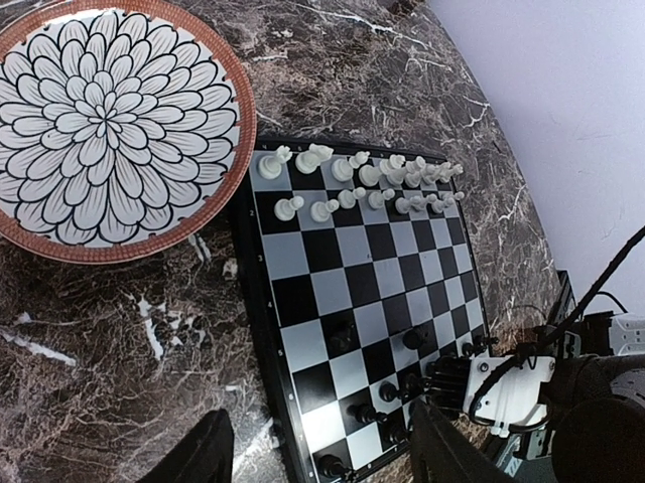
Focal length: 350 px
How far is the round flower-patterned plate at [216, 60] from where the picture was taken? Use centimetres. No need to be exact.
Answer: roughly 23cm
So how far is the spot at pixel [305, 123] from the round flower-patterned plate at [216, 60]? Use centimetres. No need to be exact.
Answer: roughly 10cm
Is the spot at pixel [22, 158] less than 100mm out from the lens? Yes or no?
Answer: no
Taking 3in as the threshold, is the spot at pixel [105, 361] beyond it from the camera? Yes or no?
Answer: yes
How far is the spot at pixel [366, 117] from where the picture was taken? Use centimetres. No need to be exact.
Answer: roughly 35cm
